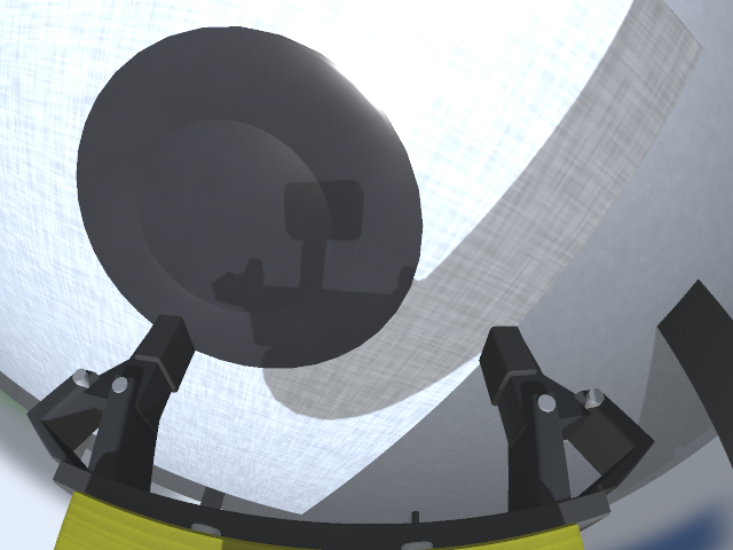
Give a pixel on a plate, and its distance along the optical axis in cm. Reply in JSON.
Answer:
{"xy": [250, 197], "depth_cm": 20.8}

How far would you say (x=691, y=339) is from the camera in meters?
0.949

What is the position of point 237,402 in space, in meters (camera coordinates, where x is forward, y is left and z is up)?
(0.359, 0.147, -0.146)

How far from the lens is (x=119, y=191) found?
0.203m

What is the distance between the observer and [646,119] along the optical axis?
155 mm

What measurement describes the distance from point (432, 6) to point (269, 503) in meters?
0.825

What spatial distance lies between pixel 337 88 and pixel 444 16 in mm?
70

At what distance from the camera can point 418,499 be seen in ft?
7.709

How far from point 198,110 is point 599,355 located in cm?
164.4

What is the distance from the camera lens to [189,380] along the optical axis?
34.5cm

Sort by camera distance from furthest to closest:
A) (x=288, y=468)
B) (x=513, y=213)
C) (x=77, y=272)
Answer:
(x=288, y=468) > (x=77, y=272) > (x=513, y=213)

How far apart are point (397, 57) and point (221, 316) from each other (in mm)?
231

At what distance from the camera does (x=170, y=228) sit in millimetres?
224

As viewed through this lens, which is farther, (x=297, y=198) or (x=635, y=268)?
(x=635, y=268)

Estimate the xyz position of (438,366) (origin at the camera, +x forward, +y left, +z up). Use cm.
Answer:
(29.4, -6.3, -8.1)

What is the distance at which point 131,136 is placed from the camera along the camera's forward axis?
0.178 m

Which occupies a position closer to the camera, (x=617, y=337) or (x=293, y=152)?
(x=293, y=152)

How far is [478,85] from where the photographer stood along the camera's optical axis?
0.163m
